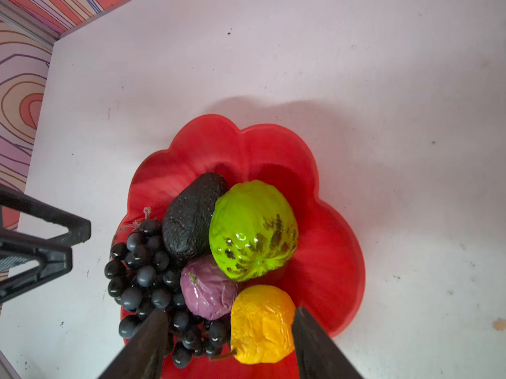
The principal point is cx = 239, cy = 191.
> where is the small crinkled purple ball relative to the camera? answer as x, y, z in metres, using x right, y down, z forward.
(-0.020, 0.075, 0.189)
